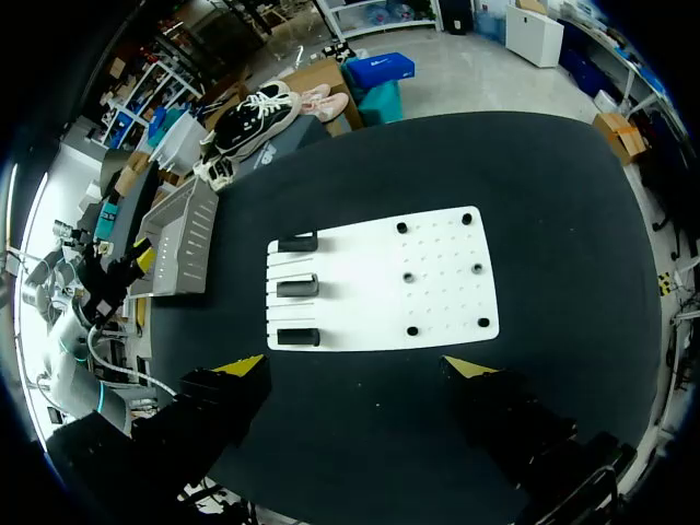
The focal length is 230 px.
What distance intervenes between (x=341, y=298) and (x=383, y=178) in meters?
0.175

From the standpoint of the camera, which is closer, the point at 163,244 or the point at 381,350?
the point at 381,350

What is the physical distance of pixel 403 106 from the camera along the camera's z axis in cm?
123.1

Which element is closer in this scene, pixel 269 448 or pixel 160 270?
pixel 269 448

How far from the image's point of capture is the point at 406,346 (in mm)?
247

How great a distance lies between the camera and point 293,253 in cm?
31.7

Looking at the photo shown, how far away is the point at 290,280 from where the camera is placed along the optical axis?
31.1cm

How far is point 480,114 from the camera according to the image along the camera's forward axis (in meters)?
0.274

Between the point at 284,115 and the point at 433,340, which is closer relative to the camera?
the point at 433,340

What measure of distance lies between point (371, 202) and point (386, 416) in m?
0.278

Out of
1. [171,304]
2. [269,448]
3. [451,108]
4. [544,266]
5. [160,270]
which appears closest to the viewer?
[544,266]

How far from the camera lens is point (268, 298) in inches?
12.49

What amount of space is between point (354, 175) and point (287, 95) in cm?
49.1

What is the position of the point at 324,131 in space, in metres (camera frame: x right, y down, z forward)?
(-0.096, -0.450, 0.623)

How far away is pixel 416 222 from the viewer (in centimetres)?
26.9

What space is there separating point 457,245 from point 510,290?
0.084 meters

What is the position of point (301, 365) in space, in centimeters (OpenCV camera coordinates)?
(-7.3, 12.4, 29.0)

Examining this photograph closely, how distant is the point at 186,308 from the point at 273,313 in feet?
0.879

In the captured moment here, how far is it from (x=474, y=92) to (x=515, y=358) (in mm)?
1791

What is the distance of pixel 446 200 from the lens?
10.59 inches

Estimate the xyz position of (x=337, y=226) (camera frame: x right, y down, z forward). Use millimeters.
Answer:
(-24, -66, 311)

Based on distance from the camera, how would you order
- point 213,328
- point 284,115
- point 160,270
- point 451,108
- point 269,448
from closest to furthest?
point 269,448 < point 213,328 < point 160,270 < point 284,115 < point 451,108

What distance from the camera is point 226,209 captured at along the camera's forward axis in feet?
1.339
